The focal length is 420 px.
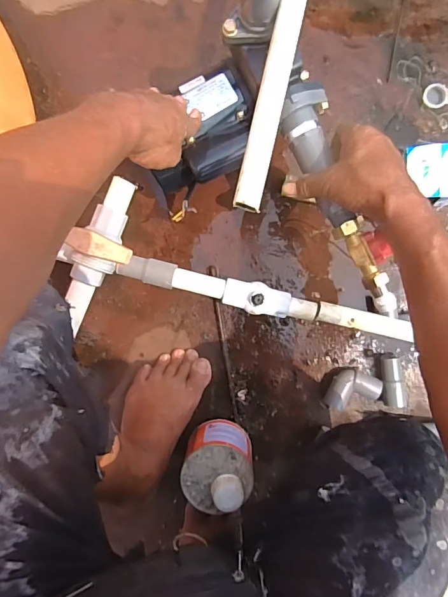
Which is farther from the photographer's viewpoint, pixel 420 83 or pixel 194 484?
pixel 420 83

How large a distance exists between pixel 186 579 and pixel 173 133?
14.90 inches

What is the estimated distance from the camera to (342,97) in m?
0.64

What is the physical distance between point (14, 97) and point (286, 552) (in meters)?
0.63

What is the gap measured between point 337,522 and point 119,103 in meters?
0.42

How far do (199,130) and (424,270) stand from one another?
0.33m

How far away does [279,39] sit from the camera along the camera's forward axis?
1.369 feet

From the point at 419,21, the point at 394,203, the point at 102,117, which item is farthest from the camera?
the point at 419,21

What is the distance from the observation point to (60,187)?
249 mm

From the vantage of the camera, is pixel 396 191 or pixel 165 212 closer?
pixel 396 191

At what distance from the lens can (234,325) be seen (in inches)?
25.59

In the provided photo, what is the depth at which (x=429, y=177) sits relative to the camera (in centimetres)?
60.1

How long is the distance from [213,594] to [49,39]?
768 mm

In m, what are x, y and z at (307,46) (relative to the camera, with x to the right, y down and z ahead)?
(0.128, -0.384, 0.635)

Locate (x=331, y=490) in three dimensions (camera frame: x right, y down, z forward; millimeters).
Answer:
(104, 187, 406)

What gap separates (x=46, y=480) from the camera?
0.28 m

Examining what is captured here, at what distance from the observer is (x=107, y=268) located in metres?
0.48

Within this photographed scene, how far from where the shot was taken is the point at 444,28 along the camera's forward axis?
640mm

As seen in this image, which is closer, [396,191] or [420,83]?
[396,191]

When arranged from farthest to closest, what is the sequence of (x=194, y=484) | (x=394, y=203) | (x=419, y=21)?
1. (x=419, y=21)
2. (x=194, y=484)
3. (x=394, y=203)

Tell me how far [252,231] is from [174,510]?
465mm

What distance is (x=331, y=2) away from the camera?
631 millimetres

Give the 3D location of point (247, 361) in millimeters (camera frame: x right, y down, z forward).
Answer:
(37, 100, 655)
